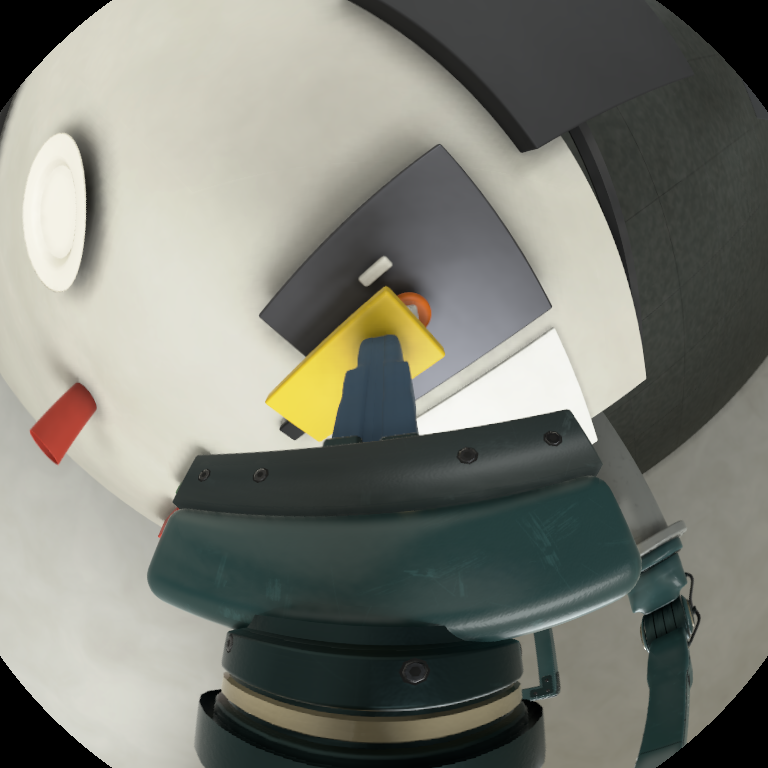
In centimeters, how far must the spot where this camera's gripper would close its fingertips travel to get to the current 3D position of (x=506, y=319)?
9.1

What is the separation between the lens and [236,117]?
0.373 feet

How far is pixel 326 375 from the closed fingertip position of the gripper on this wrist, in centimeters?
3.6

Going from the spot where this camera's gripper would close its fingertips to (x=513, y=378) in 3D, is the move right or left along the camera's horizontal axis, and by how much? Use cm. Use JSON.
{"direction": "right", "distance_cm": 11.7}

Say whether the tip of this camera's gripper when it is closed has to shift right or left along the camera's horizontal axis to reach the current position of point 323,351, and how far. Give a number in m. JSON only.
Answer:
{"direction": "left", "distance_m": 0.032}

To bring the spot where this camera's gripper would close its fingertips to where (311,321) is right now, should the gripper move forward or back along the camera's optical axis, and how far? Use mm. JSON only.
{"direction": "forward", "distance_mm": 30}

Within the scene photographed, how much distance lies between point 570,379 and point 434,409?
0.139 meters

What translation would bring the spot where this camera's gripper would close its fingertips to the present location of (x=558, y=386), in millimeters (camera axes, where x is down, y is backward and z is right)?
(19, -88, 170)

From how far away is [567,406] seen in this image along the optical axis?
0.255m

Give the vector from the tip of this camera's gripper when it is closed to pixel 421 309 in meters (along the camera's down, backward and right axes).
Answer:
(-0.025, -0.003, 0.022)

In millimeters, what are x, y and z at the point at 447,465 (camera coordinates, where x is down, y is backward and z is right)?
(17, -58, 14)

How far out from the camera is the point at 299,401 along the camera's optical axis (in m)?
0.175

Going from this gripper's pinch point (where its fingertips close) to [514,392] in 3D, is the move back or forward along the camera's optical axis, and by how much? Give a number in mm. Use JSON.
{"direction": "forward", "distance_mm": 93}

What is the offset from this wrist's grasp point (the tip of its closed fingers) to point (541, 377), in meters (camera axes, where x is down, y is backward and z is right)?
(0.011, -0.082, 0.146)

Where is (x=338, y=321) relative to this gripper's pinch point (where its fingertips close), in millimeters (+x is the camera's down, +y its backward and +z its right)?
(-24, -29, -29)

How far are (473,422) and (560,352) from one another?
10.8cm

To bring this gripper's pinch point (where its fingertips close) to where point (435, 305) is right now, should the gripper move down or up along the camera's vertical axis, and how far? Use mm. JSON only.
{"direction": "up", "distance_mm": 33}

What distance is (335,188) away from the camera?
0.153 metres

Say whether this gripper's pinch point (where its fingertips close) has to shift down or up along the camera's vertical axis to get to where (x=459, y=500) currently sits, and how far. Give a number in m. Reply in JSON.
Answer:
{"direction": "down", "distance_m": 0.040}

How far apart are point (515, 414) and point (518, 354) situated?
0.071 meters
